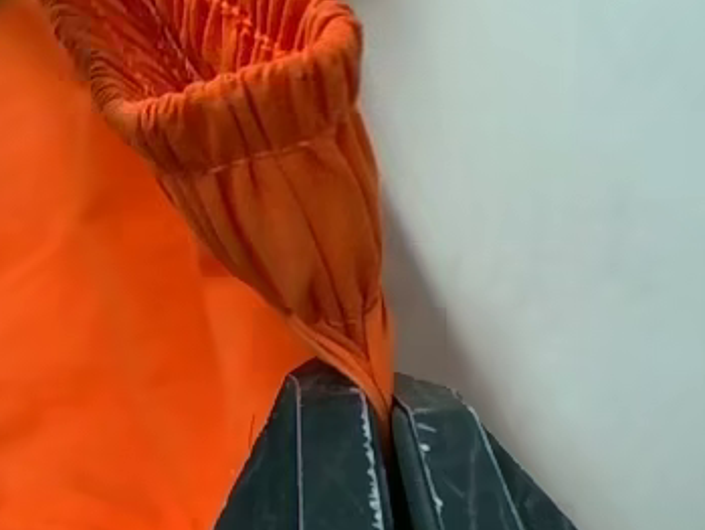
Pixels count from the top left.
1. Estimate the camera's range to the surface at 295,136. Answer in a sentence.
Along the camera's viewing axis, the surface at 295,136 is 3.1 inches out.
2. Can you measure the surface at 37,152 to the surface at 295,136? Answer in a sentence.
The segment joining the surface at 37,152 and the surface at 295,136 has a length of 6.0 inches.
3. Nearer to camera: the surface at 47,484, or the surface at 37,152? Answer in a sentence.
Between the surface at 47,484 and the surface at 37,152, the one more in the foreground is the surface at 47,484.
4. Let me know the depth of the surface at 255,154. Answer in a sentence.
The estimated depth of the surface at 255,154 from the camera is 3.1 inches.
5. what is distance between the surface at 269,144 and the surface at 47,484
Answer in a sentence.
The actual distance between the surface at 269,144 and the surface at 47,484 is close to 4.1 inches.
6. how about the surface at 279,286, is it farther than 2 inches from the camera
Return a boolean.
true
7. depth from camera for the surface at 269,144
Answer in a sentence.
The camera's distance to the surface at 269,144 comes out to 3.1 inches.
